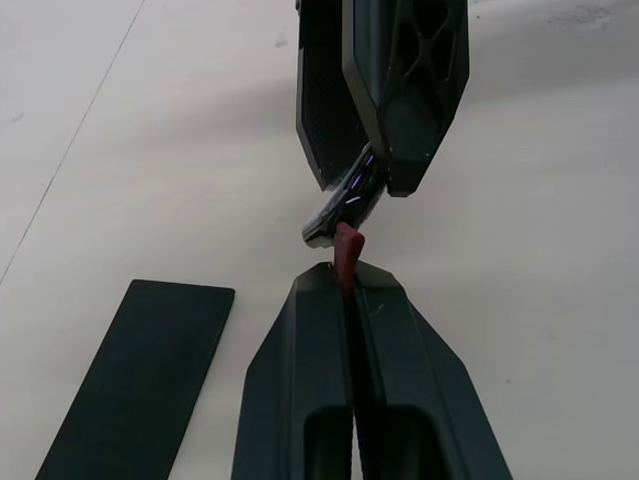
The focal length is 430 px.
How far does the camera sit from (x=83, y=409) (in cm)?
17.7

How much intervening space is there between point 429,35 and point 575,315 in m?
0.11

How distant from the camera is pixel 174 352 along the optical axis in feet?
0.59

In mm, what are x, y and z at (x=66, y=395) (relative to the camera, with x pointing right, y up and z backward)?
(-111, -68, -184)

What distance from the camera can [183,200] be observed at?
238 millimetres

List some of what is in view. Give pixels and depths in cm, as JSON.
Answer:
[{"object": "dark red strap", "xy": [347, 244], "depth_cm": 8.4}]

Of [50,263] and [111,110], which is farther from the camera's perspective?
[111,110]

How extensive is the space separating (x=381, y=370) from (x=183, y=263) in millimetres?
167

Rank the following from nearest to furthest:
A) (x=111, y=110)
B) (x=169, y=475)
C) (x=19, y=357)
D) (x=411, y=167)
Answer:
1. (x=411, y=167)
2. (x=169, y=475)
3. (x=19, y=357)
4. (x=111, y=110)

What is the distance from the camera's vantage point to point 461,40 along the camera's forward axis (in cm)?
9.1

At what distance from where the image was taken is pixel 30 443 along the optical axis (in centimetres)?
17.5

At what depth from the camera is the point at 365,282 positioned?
0.08 metres

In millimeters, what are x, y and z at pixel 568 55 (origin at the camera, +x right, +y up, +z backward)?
(129, 96, -224)

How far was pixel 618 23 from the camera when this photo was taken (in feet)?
0.76

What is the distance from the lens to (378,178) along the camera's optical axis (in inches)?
3.90

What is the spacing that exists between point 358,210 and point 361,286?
0.03 metres

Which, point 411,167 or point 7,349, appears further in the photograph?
point 7,349

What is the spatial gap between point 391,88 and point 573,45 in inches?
7.88
